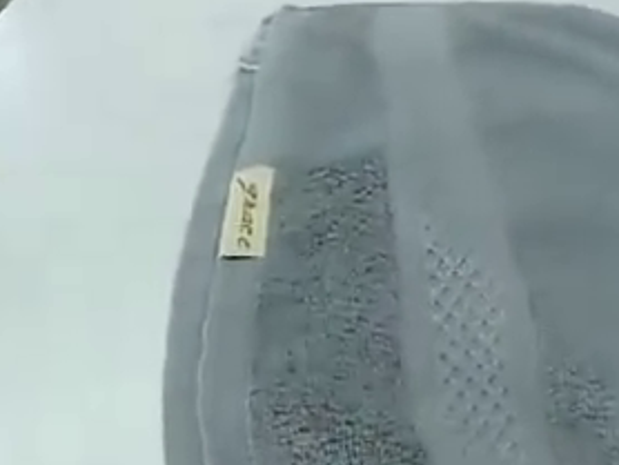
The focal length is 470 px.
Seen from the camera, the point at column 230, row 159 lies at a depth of twenty-one centimetres.
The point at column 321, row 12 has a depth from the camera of twenty-eight centimetres.
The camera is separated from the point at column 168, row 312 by seventeen centimetres.
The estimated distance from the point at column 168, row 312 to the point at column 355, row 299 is seven centimetres.
